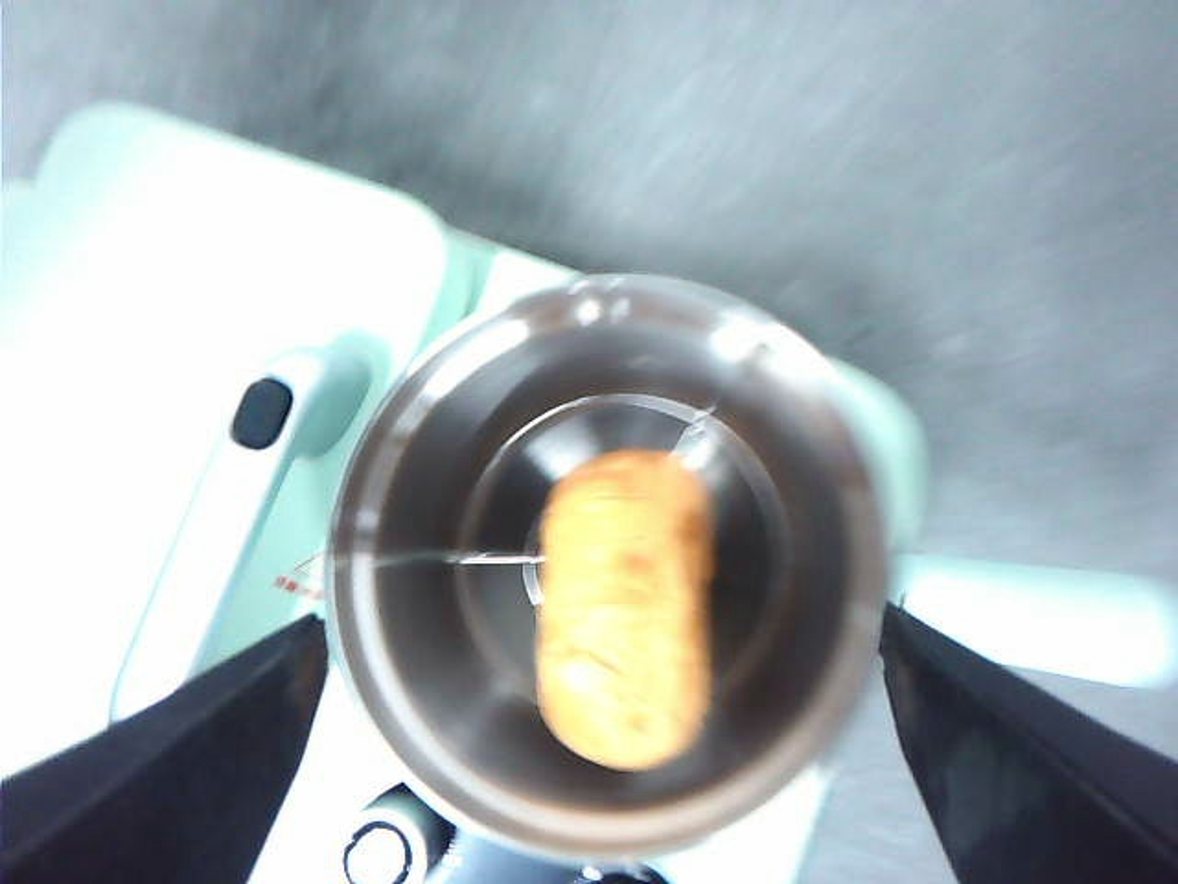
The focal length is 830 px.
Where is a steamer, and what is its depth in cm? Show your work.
Location: (608, 555)
Opposite edges: (511, 306), (698, 837)
Span in the image = √((698 - 511)² + (837 - 306)²) = 563 px
Physical span ≈ 14.4 cm
Distance from the camera = focal length · physical span / span in the image = 830 · 14.4 / 563 = 21.2 cm
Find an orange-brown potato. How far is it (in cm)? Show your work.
Location: (624, 604)
Opposite edges: (622, 766), (627, 450)
Span in the image = √((627 - 622)² + (766 - 450)²) = 316 px
Physical span ≈ 8.5 cm
Distance from the camera = focal length · physical span / span in the image = 830 · 8.5 / 316 = 22.3 cm
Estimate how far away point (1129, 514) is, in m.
0.34
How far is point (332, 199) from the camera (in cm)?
28.5
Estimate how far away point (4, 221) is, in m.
0.30
